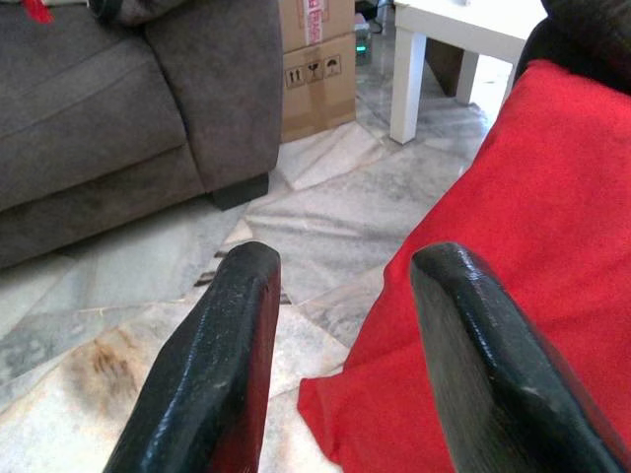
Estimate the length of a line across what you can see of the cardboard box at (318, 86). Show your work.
Physical span: about 21.5 cm
Edge pixels: (318, 45), (318, 131)
Span in the image = 131 - 45 = 86 px
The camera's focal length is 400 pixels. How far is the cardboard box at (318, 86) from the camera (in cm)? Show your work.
Depth = focal length * physical span / span in the image = 400 * 21.5 / 86 = 100.0 cm
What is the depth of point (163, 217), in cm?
91.5
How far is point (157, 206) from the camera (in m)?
0.808
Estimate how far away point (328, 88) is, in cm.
100.9
